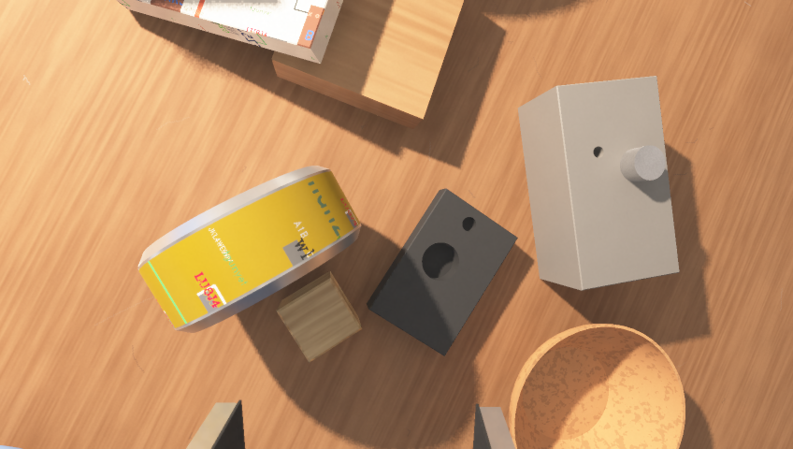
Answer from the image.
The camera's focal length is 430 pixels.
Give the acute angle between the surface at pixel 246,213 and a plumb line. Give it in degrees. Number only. 77
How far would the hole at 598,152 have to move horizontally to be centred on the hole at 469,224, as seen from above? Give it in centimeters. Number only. 7
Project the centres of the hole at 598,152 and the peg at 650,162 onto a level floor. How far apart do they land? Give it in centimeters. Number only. 2
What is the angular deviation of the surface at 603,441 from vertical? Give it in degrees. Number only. 41
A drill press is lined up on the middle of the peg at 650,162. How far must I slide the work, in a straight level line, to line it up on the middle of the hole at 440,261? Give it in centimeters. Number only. 10
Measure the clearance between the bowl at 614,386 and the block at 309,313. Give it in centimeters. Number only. 8
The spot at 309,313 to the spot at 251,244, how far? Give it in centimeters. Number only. 7
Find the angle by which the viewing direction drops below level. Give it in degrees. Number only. 81
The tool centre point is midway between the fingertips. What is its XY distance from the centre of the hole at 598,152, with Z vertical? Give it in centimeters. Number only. 15
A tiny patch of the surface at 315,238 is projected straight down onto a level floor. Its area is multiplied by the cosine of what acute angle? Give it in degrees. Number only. 36
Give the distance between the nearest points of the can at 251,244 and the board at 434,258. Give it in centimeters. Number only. 3
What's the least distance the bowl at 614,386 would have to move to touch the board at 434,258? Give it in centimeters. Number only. 4
